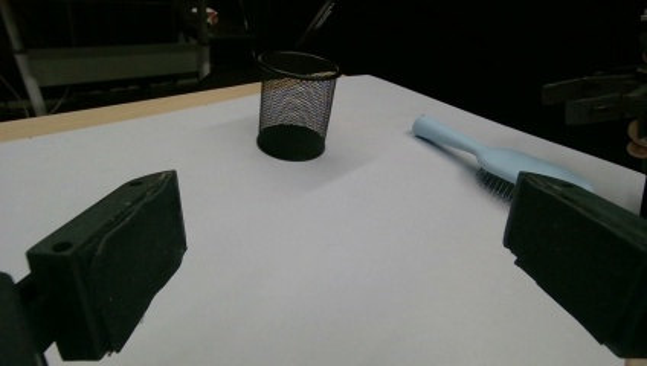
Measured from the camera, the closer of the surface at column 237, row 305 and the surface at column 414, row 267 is the surface at column 237, row 305.
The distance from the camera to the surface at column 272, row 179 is 34.0 centimeters.
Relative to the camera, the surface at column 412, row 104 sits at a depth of 60.2 centimeters.
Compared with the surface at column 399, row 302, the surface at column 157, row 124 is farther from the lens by 16.5 centimeters.
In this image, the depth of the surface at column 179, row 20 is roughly 186.3 centimeters.
